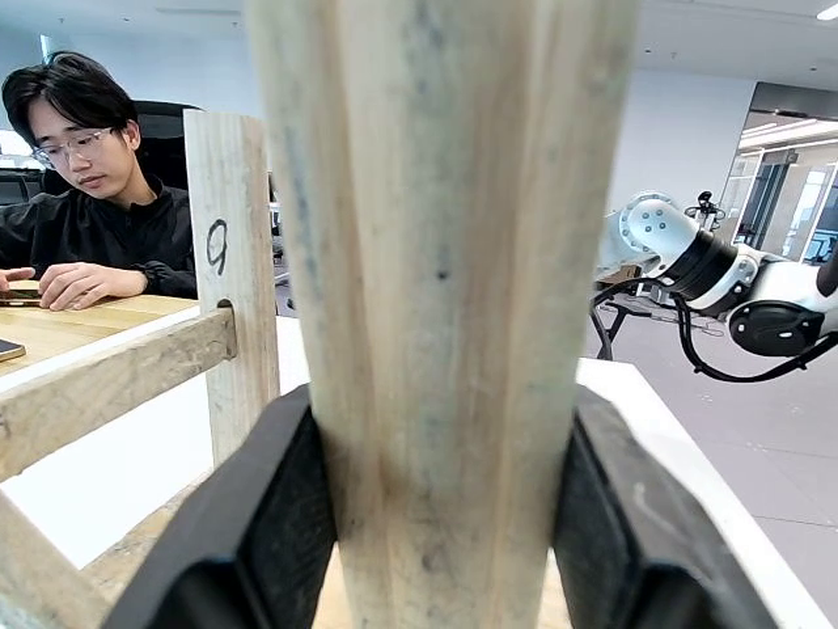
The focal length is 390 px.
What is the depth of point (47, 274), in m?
0.691
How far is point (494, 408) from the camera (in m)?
0.064
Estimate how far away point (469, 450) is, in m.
0.067
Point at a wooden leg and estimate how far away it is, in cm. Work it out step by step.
Pixel: (233, 265)
Edge pixels: (199, 288), (273, 282)
Apparent size = √((273 − 199)² + (288 − 282)²) = 74 px
Actual size ≈ 3.6 cm
Distance = focal length × actual size / apparent size = 390 × 3.6 / 74 = 19.0 cm
